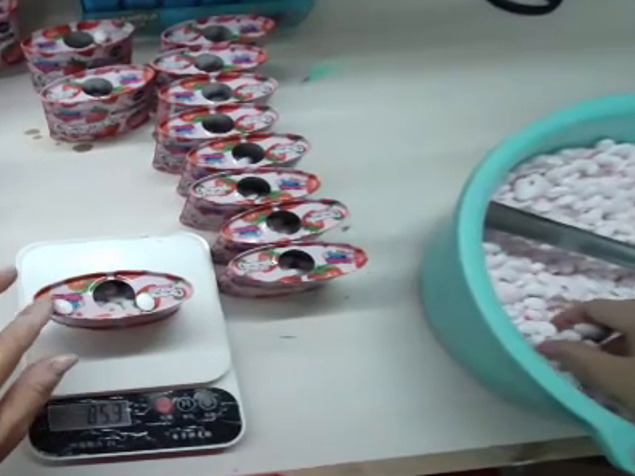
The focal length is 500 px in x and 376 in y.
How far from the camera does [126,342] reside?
311 mm

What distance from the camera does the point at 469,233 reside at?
34.5cm

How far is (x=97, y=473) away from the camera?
0.977ft

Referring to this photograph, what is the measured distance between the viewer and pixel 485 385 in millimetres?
427

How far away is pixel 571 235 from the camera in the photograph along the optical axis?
432 mm

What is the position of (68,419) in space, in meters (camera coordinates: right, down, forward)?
(-0.157, 0.159, 0.289)

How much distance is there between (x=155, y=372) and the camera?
317 mm

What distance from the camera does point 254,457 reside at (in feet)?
1.127

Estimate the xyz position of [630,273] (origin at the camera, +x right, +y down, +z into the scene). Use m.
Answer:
(0.205, 0.038, 0.481)

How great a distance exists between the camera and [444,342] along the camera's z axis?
1.401 feet

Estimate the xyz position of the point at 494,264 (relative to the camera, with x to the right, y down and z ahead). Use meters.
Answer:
(0.105, 0.025, 0.407)

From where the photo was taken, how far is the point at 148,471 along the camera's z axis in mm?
313
